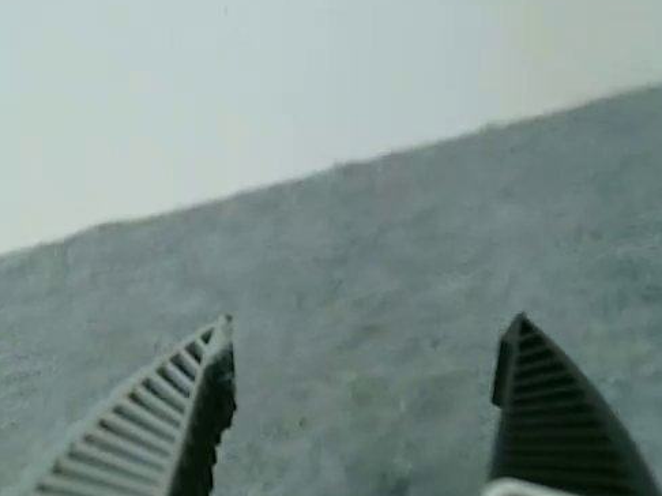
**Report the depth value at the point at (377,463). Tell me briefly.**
The camera is separated from the point at (377,463) by 25.9 centimetres.

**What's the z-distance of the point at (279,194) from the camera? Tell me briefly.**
From where the picture was taken, the point at (279,194) is about 43.6 centimetres away.

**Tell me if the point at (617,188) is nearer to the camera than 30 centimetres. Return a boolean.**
false

